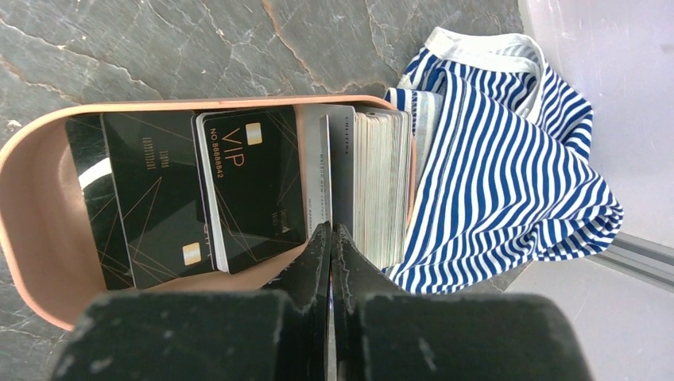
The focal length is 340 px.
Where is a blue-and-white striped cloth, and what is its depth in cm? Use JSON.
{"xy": [516, 204], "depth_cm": 24.1}
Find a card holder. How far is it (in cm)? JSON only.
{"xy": [48, 244], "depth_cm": 14.8}
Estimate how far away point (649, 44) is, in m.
0.240
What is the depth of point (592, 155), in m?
0.329
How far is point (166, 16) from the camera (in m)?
0.165
